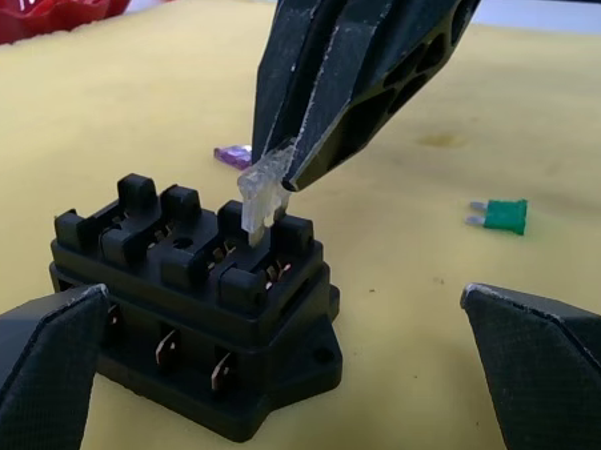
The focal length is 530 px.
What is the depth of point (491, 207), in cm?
18.9
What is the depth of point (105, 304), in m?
0.10
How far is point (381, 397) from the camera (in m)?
0.13
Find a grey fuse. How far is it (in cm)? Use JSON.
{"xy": [260, 189], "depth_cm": 10.5}
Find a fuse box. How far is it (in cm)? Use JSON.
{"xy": [197, 314], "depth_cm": 11.6}
